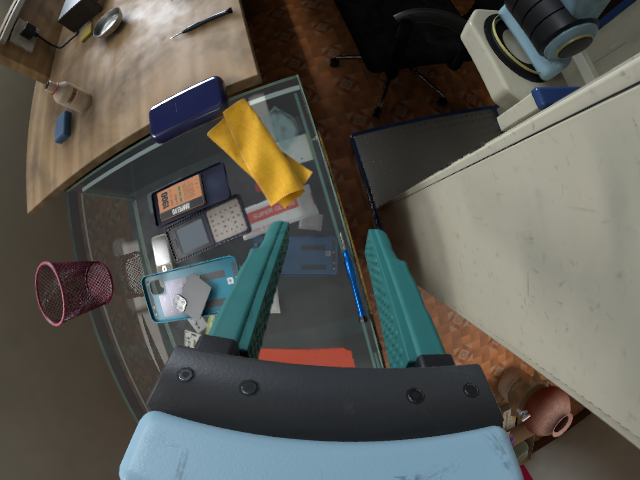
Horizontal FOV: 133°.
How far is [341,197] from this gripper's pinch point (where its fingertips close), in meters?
1.12

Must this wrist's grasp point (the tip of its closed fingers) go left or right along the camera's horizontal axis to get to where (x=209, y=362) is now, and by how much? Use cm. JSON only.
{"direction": "left", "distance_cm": 3.1}

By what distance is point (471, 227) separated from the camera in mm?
318

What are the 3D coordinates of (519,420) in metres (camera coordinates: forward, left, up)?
(1.151, -1.270, -1.150)

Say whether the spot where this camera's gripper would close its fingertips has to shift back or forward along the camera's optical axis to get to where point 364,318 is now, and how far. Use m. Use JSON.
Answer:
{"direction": "forward", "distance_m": 0.149}

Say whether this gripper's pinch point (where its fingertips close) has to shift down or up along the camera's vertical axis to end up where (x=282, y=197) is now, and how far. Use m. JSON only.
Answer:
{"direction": "up", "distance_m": 0.048}

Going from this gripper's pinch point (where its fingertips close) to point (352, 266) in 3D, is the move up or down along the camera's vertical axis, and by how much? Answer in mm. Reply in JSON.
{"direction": "down", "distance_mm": 32}

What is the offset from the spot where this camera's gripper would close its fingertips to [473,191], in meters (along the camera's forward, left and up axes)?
(0.118, -0.176, 0.056)

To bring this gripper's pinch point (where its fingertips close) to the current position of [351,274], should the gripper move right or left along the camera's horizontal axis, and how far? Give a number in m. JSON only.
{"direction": "right", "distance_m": 0.032}

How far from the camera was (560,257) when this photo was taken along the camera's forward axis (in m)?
0.16

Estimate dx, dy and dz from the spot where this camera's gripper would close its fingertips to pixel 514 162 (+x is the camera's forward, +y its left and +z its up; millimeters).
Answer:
(25, -166, 67)

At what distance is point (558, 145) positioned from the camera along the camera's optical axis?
133 millimetres

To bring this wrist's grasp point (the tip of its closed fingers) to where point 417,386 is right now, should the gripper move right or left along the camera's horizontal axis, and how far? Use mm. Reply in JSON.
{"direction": "right", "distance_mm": 18}

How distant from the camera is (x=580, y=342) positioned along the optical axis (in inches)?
5.50

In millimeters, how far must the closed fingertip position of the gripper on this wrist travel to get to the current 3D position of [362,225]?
1115

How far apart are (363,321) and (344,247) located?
0.301 feet

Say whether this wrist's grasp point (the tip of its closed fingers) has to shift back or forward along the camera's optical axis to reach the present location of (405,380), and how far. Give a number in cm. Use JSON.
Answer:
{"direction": "back", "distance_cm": 11.1}

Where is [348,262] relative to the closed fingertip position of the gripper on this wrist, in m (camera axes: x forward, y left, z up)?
(0.148, -0.028, -0.028)
